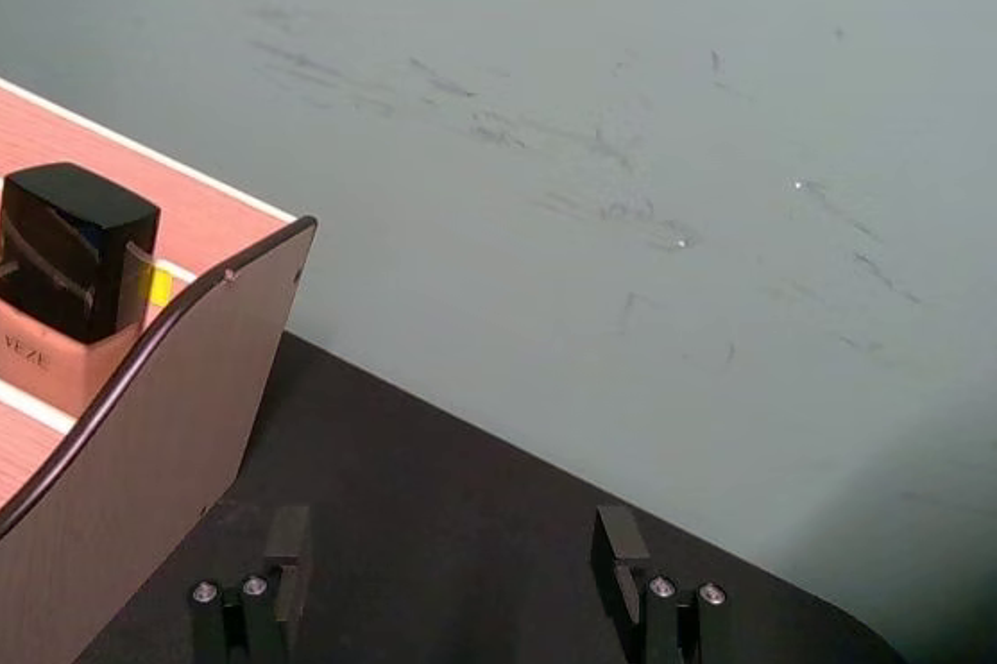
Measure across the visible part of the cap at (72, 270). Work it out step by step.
Physical size ≈ 4.9 cm
Edges: (64, 333), (85, 169)
Apparent size = √((85 - 64)² + (333 - 169)²) = 165 px
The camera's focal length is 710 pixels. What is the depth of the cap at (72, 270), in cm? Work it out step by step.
Depth = focal length · physical size / apparent size = 710 · 4.9 / 165 = 21.1 cm
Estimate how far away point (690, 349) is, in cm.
41.0
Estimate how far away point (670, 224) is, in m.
0.39
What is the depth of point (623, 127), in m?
0.38
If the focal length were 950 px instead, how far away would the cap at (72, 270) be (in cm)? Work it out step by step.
Depth = focal length · physical size / apparent size = 950 · 4.9 / 165 = 28.2 cm
